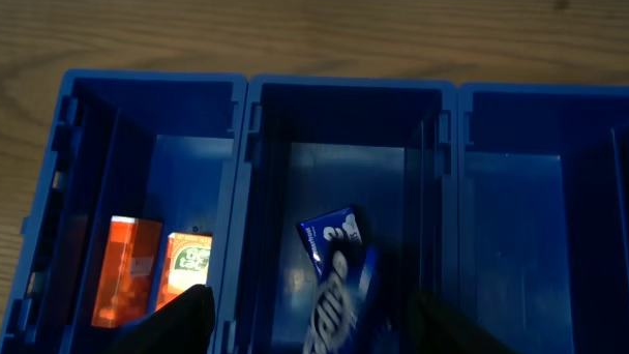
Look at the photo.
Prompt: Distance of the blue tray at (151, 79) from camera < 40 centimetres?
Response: Yes.

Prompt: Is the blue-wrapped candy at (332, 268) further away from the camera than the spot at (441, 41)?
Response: No.

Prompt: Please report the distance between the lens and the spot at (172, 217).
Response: 23.9 centimetres.

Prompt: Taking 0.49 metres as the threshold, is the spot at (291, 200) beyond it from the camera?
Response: No.

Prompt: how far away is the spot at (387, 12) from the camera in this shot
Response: 26.9 centimetres.

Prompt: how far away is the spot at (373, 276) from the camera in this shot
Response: 17.5 centimetres.

